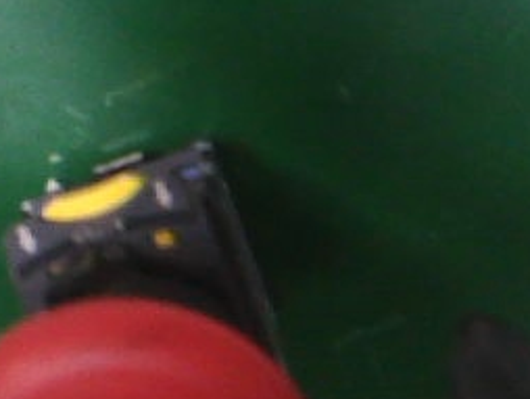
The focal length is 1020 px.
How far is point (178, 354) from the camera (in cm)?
9.8
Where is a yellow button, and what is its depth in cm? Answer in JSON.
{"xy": [97, 199], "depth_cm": 13.2}
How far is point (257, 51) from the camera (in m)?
0.16
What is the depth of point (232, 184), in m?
0.16
